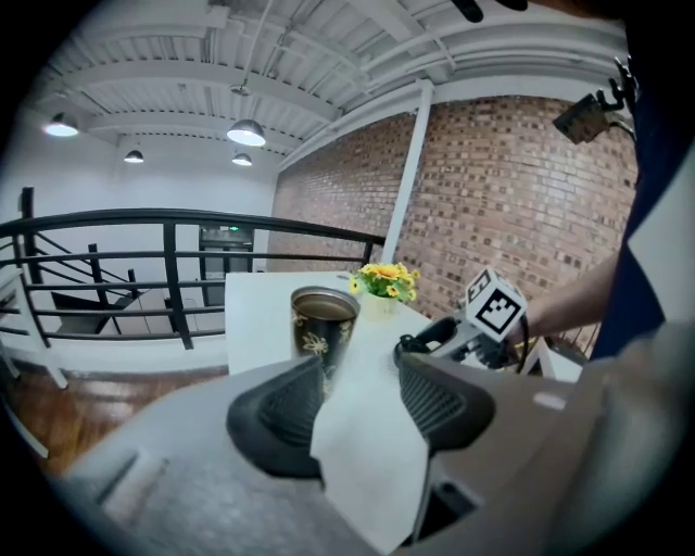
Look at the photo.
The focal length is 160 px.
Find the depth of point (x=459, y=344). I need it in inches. approximately 8.0 in
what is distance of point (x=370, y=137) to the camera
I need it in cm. approximately 151.0 cm
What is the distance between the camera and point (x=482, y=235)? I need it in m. approximately 0.849 m
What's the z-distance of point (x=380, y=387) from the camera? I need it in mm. approximately 257 mm
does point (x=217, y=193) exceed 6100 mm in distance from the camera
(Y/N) N
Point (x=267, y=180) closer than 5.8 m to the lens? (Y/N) Y
